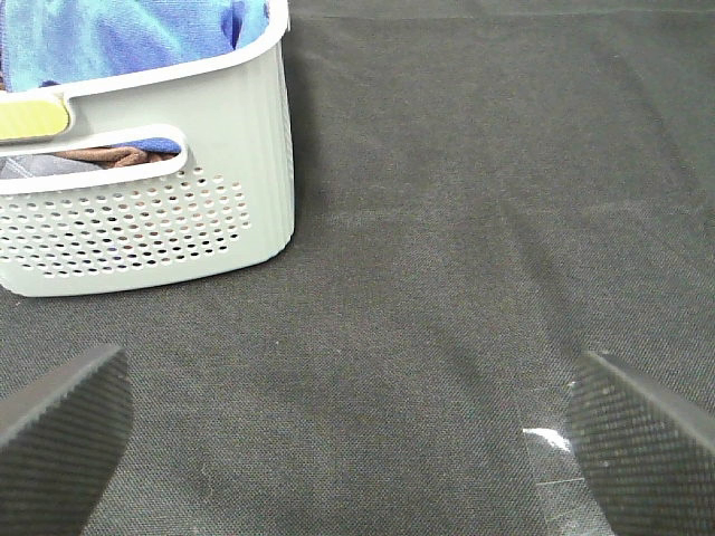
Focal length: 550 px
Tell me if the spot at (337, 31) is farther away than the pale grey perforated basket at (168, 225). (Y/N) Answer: Y.
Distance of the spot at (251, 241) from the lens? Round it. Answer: Approx. 42 cm.
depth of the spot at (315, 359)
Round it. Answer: Approx. 39 cm.
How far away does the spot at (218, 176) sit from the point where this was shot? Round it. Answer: Approx. 36 cm.
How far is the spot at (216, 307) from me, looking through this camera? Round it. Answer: Approx. 42 cm.
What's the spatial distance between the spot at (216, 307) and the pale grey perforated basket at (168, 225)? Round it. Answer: Approx. 8 cm.
